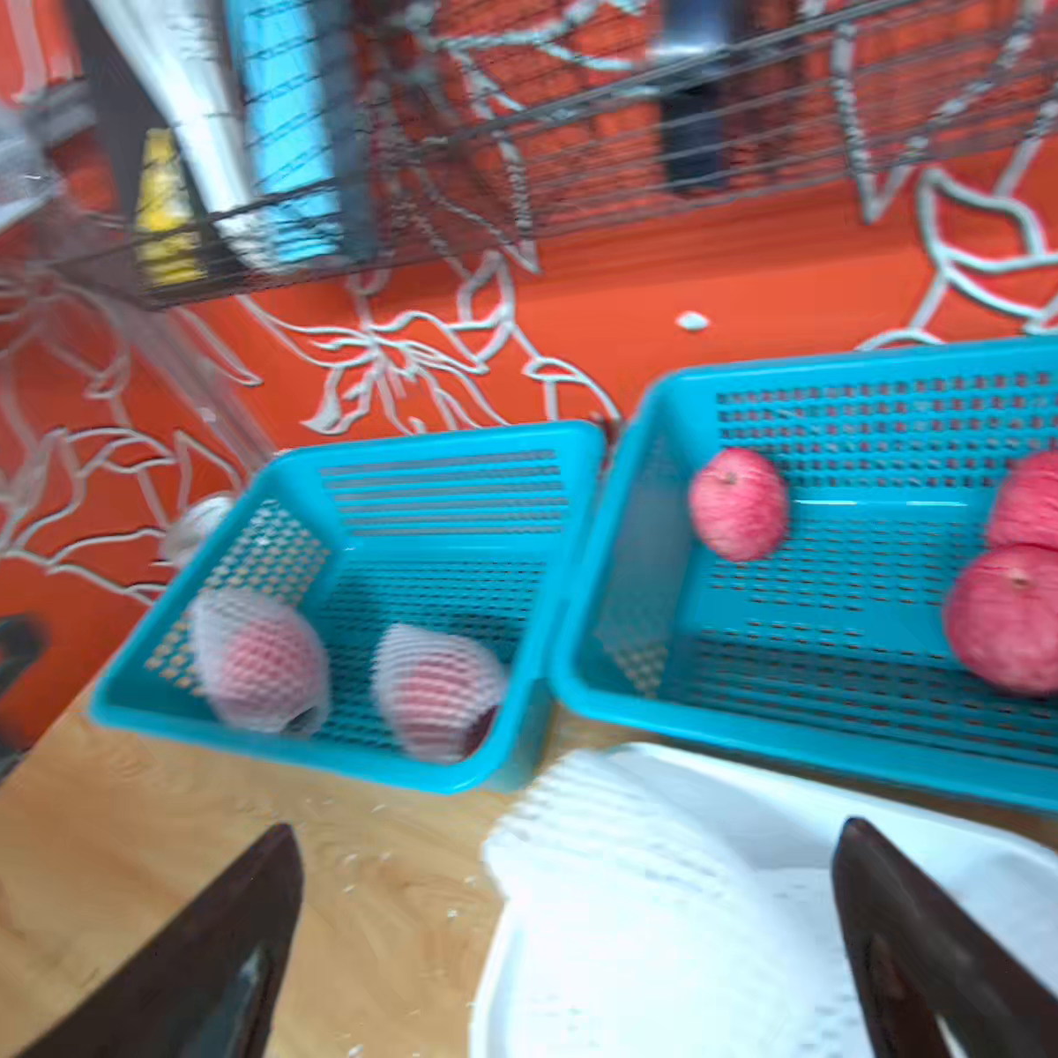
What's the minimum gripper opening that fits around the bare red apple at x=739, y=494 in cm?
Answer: 6.7 cm
